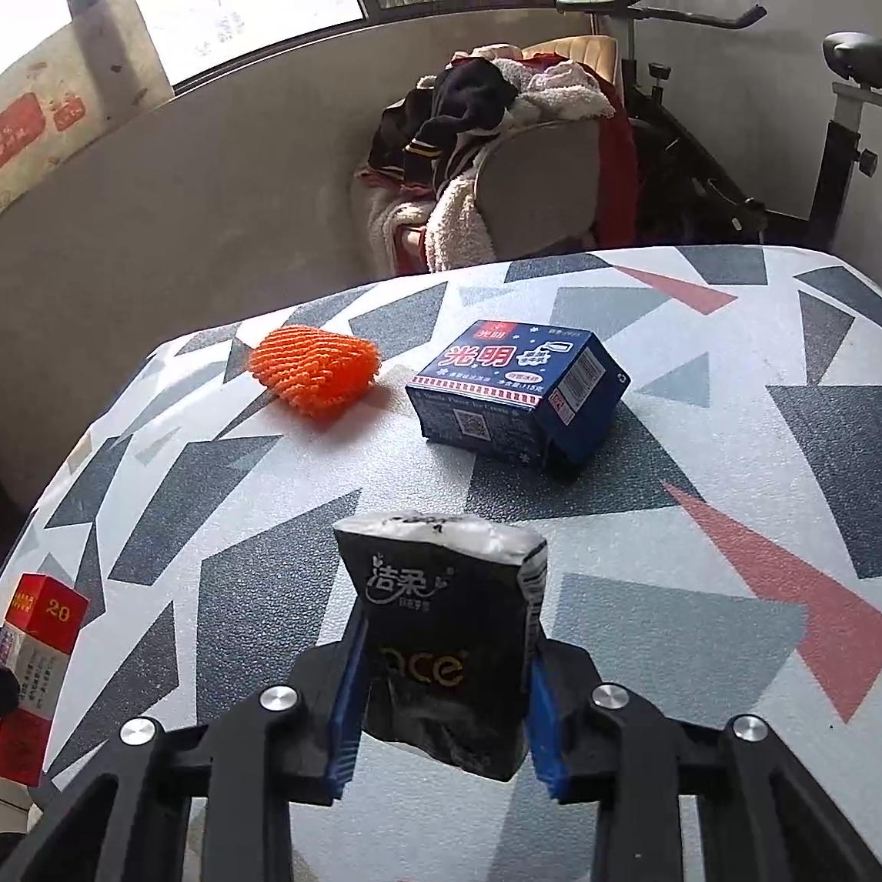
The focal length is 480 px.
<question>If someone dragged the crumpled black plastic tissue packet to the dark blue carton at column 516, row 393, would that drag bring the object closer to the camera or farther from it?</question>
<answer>farther</answer>
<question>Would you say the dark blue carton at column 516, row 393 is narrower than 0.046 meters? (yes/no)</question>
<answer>No</answer>
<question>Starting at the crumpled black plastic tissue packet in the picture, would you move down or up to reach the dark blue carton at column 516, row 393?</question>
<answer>up</answer>
